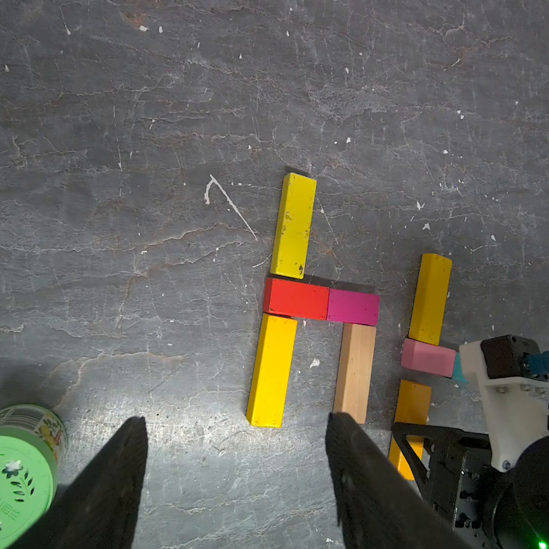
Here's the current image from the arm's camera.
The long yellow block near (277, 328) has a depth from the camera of 27.4 cm.
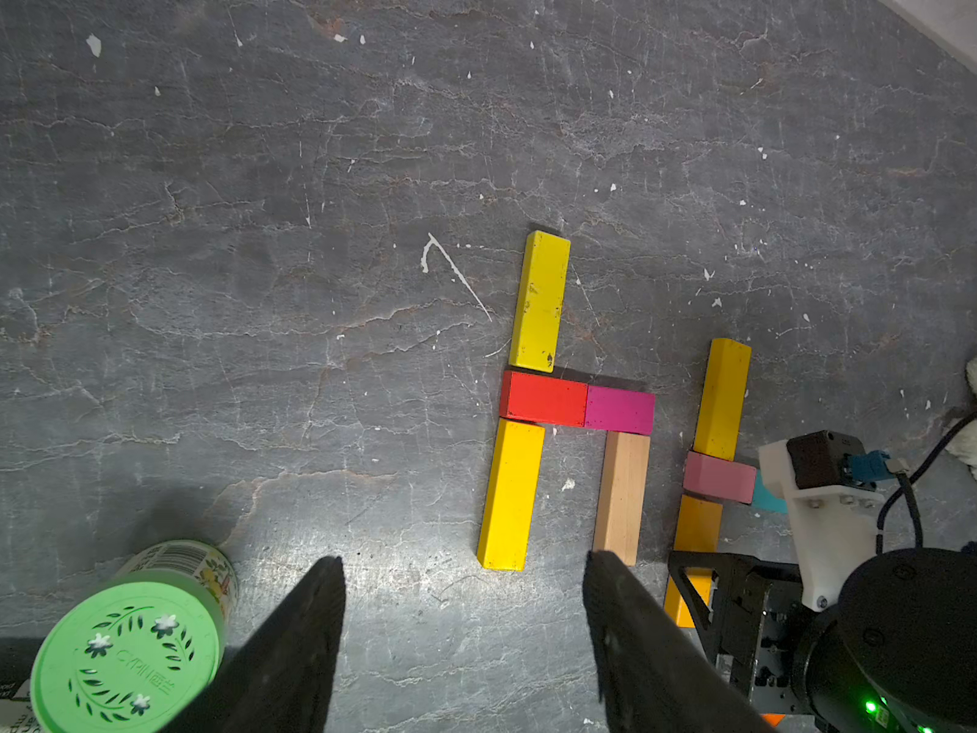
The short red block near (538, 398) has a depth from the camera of 27.7 cm.
